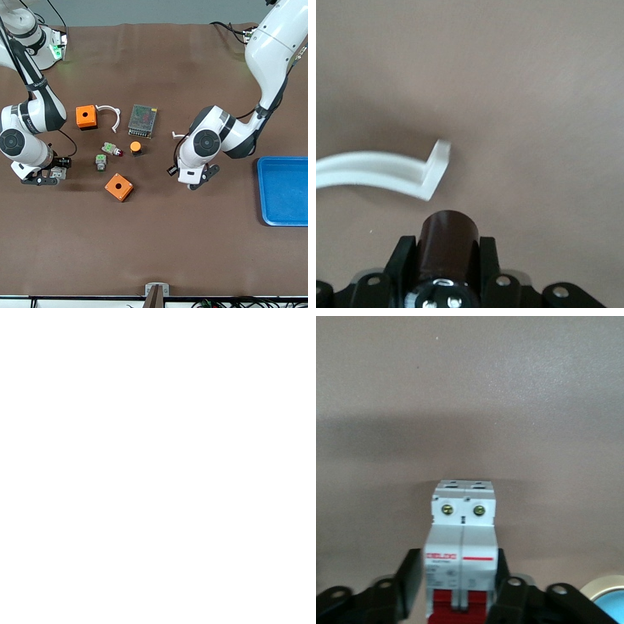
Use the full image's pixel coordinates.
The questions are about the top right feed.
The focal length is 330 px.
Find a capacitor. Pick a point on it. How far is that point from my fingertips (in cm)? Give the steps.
Where the fingertips would meet: pixel (446, 268), depth ≈ 16.4 cm
Capacitor: pixel (448, 246), depth ≈ 13.8 cm
Ahead = object depth − fingertip depth = 13.8 − 16.4 = -2.6 cm
Right of the fingertips ≈ 0.2 cm
Down from the fingertips ≈ -1.9 cm
Distance = √(ahead² + right² + down²) = √((-2.6)² + 0.2² + (-1.9)²) = 3.2 cm
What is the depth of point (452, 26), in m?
0.166
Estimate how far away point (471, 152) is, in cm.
19.0
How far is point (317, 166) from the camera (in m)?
0.185
